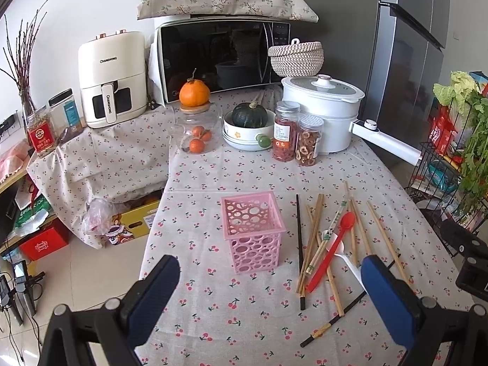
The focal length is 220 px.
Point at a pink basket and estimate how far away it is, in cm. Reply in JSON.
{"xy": [252, 223], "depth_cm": 34.0}
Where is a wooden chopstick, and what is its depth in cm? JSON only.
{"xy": [328, 272], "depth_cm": 31.4}
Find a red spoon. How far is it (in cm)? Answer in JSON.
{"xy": [348, 221], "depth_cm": 39.2}
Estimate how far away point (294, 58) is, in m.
0.508
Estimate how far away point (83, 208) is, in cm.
54.4
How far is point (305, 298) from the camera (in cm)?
28.9
